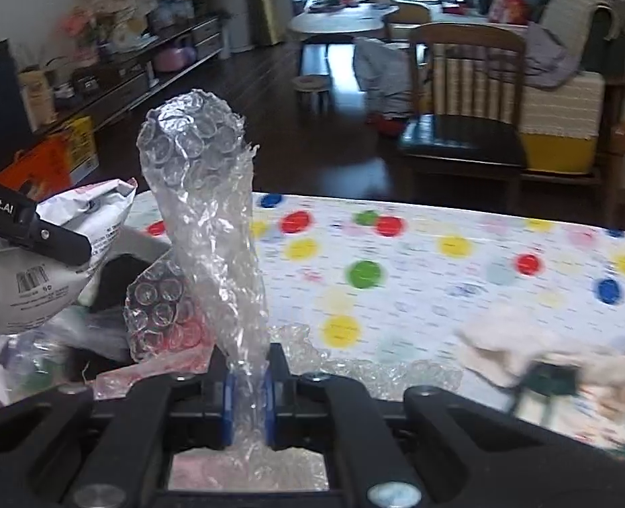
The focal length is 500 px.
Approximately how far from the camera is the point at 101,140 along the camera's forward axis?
2.925 meters

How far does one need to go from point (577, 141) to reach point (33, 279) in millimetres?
1963

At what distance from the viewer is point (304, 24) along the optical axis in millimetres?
3241

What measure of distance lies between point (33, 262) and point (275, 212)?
465 mm

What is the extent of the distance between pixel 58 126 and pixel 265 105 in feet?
4.639

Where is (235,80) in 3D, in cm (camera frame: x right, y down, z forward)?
(-59.5, -137.9, 380.4)

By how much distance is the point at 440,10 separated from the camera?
3690mm

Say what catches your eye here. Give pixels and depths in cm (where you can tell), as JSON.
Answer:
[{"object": "Christmas-print cloth", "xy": [614, 383], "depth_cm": 34.2}, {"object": "clear bubble wrap sheet", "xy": [203, 209]}]

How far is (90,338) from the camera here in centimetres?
35.8

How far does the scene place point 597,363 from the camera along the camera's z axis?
0.356 meters

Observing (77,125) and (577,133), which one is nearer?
(577,133)

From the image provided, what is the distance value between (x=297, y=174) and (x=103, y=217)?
215.6 centimetres

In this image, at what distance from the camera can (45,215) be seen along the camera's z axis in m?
0.270

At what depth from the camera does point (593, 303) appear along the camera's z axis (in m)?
0.496

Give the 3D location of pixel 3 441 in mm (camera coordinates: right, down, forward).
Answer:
(-51, 32, 68)

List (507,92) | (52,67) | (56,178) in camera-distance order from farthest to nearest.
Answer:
(52,67)
(56,178)
(507,92)

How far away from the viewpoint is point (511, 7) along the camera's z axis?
8.679ft

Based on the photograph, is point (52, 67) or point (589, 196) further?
point (52, 67)
